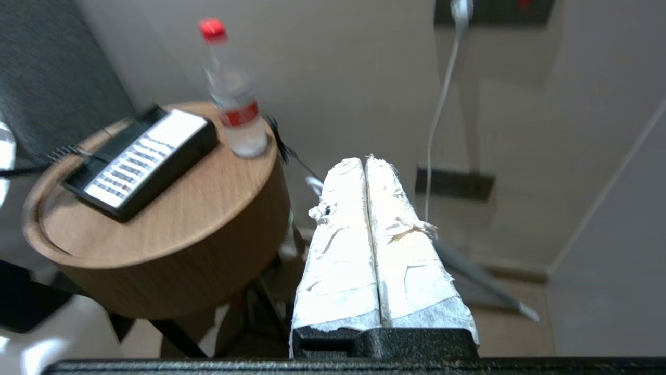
Q1. How much distance separates the camera from the surface at (314,150)? A rough figure will do. Write numbers in words.
A1. eighty-three centimetres

Q2. What's the depth of the surface at (471,120) in this frame? A rough figure will do. Write numbers in words.
A2. sixty-six centimetres

Q3. If you stretched a string from the surface at (471,120) straight to the surface at (52,98), how long would it be? A rough figure will do. Write numbers in words.
A3. eighty-four centimetres

Q4. Please determine how far apart the surface at (314,150) and the surface at (454,111) are. A rough figure will do. Write numbers in words.
A4. thirty-four centimetres

Q5. Guess how far the surface at (561,163) is from the lens. A rough figure will do. Write numbers in words.
A5. sixty-eight centimetres

Q6. Estimate the camera's range to the surface at (52,98). A rough figure will do. Write numbers in words.
A6. sixty-seven centimetres

Q7. Range to the surface at (454,111)? A rough figure will do. Write numbers in words.
A7. sixty-six centimetres

Q8. Depth of the surface at (231,329) from the viewer? A rough figure will do. Write numbers in words.
A8. ninety-nine centimetres

